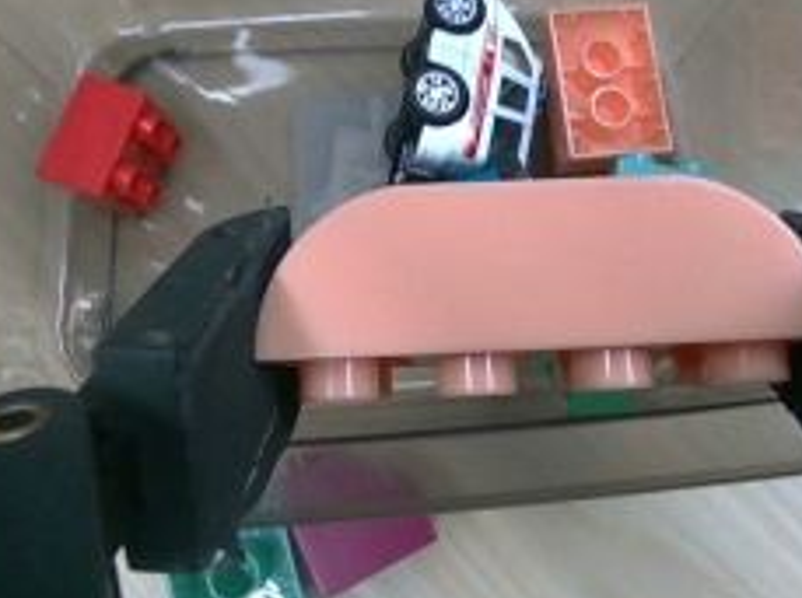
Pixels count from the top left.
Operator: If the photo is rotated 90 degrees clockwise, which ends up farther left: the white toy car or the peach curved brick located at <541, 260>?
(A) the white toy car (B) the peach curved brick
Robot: (B)
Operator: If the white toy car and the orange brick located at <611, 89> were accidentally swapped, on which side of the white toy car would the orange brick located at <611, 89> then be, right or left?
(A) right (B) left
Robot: (B)
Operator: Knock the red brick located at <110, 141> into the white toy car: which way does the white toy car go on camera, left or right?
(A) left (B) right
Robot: (B)
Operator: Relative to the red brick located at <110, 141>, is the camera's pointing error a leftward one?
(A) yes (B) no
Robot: (B)
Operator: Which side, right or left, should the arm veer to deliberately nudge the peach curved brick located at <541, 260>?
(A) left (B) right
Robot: (B)
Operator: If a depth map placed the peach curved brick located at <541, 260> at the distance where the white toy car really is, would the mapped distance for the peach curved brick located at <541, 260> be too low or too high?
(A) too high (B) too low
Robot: (A)
